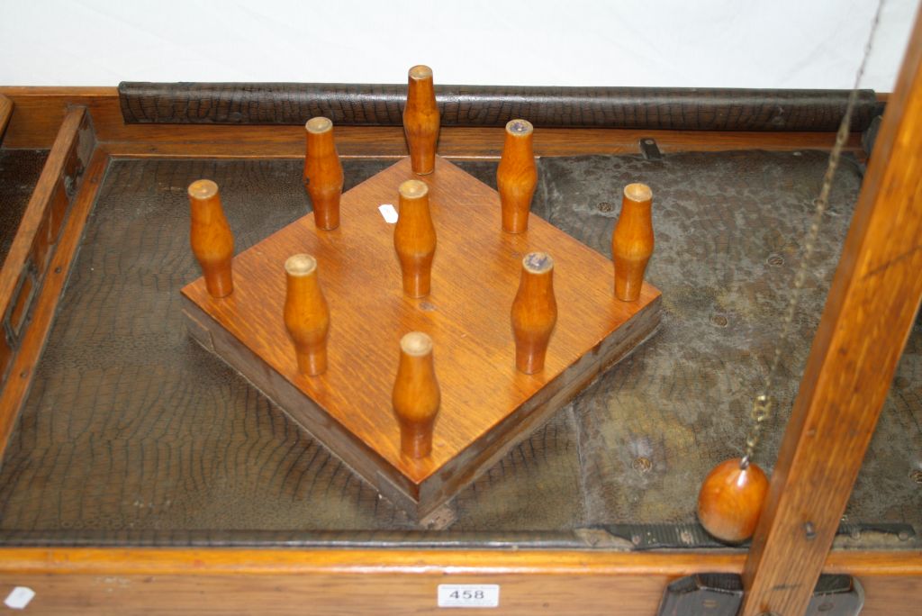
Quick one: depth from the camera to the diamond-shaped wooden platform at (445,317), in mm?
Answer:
It's roughly 1196 mm from the lens.
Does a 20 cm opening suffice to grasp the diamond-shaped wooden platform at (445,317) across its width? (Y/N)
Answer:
N
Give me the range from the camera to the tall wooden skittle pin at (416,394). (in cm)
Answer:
Its depth is about 104.5 cm.
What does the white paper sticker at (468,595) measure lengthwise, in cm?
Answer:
3.8 cm, roughly.
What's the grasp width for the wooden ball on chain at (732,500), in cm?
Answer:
That'd be about 5.0 cm.
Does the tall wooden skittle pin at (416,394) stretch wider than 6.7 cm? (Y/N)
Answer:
N
